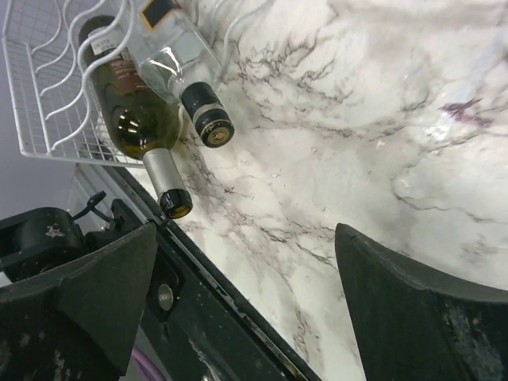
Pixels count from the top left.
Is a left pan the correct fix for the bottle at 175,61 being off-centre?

yes

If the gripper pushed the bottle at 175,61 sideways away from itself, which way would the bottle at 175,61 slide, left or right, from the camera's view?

left

